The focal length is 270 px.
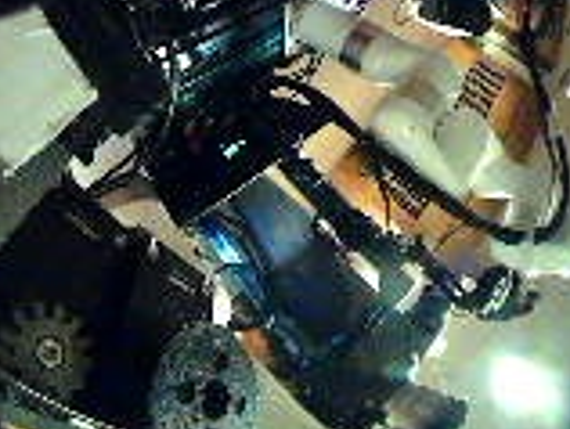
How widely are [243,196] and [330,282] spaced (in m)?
0.378

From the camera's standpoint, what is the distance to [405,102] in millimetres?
367

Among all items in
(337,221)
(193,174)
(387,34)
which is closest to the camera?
(387,34)

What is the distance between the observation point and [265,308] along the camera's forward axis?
847 millimetres

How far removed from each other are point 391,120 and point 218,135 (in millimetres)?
346

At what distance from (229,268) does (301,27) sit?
2.172 feet

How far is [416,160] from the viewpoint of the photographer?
390 mm

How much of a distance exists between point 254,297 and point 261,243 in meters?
0.161

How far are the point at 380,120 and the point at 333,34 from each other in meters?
0.173

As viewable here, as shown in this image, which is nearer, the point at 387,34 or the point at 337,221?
the point at 387,34

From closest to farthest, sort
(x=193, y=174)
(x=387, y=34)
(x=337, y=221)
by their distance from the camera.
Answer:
1. (x=387, y=34)
2. (x=193, y=174)
3. (x=337, y=221)

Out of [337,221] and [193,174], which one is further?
[337,221]

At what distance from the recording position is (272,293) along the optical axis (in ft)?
2.799

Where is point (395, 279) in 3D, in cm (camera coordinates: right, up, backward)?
(29.6, -19.6, -78.8)

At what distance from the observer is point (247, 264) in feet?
2.722

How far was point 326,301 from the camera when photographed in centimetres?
87.1

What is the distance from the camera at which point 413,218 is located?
5166mm

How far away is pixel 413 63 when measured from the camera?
14.71 inches

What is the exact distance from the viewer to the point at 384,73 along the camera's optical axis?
0.398 metres

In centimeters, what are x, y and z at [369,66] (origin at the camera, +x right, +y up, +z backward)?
(14.9, 22.2, -40.0)

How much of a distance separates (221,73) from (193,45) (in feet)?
0.320

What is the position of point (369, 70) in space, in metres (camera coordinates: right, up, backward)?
(0.149, 0.218, -0.406)
